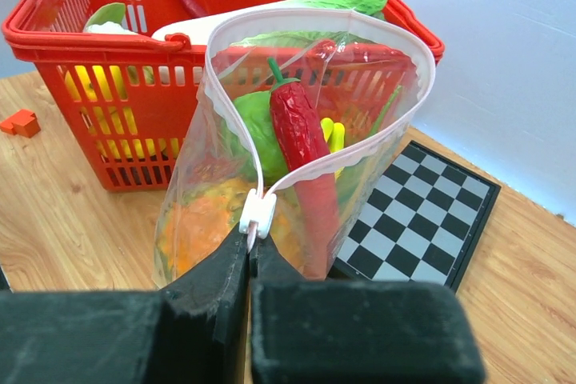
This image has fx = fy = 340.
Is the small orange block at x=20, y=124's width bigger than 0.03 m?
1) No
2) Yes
2)
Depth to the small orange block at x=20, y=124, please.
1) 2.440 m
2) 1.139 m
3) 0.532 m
3)
